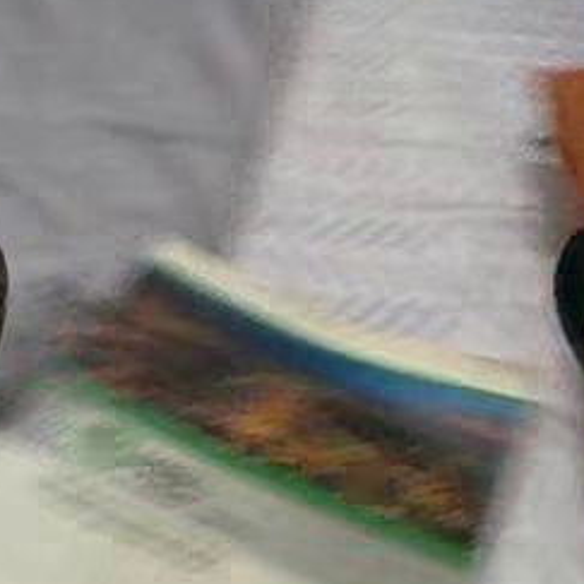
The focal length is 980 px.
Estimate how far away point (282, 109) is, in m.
0.661
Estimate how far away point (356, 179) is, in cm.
59.9
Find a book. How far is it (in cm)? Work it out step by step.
Location: (340, 450)
Edge pixels: (61, 357), (491, 516)
Size in the image = sqrt((491 - 61)^2 + (516 - 357)^2) = 458 px
Physical size ≈ 19.8 cm
Depth = focal length * physical size / size in the image = 980 * 19.8 / 458 = 42.4 cm
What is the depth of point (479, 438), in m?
0.429
